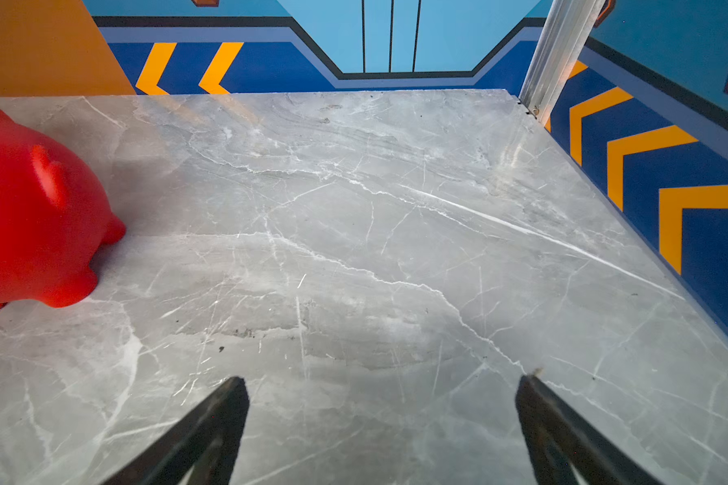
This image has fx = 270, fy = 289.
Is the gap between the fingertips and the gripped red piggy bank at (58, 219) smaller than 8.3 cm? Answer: nope
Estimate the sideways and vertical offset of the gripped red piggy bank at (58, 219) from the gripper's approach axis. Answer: 18.9 cm to the left, 2.5 cm up
